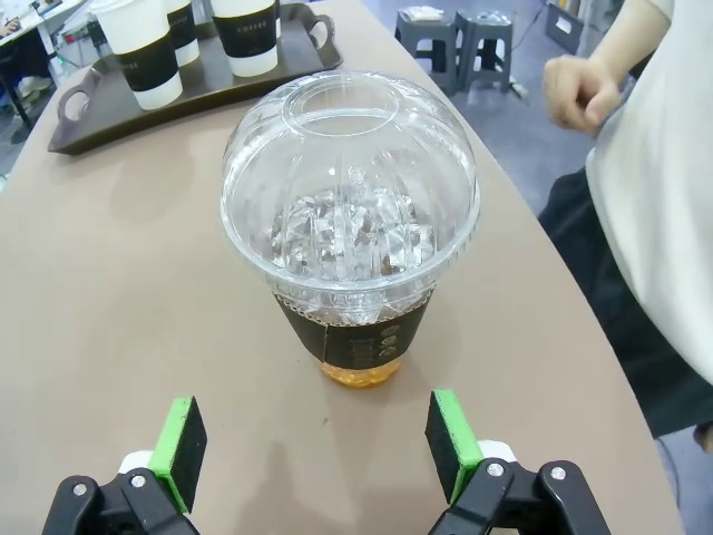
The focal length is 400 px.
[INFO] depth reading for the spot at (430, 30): 168.0cm
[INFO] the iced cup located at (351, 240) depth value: 11.2cm
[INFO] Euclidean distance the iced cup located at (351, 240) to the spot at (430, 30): 200.1cm
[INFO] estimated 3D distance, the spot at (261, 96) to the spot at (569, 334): 40.3cm
